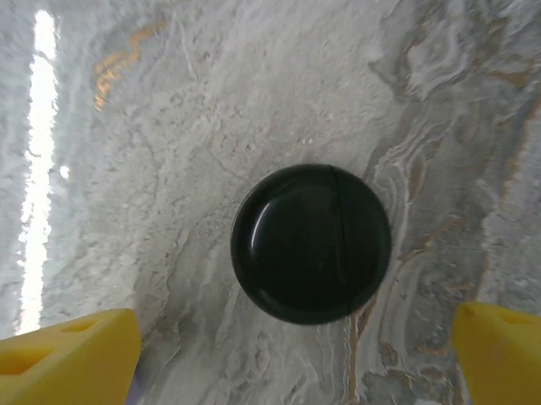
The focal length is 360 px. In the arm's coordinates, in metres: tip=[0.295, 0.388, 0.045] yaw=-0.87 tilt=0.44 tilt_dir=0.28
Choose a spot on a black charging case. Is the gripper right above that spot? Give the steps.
Black charging case: pixel (309, 244)
Spot straight below the gripper: (288, 307)
Offset right in the picture ≈ 0.006 m
Offset up in the picture ≈ 0.018 m
Picture right, in the arm's axes = (cos(yaw), sin(yaw)) = (cos(-0.87), sin(-0.87)) = (0.645, -0.764)
Picture up, in the arm's axes = (-sin(yaw), cos(yaw)) = (0.764, 0.645)
Move = offset right × picture right + offset up × picture up = 0.006 × (0.645, -0.764) + 0.018 × (0.764, 0.645) = (0.018, 0.007) m
Goal = tip + move = (0.295, 0.388) + (0.018, 0.007) = (0.313, 0.395) m
Length of the move = √(0.018² + 0.007²) = 0.019 m
Lined up (within 0.02 m)? 0.019 < 0.02, so yes
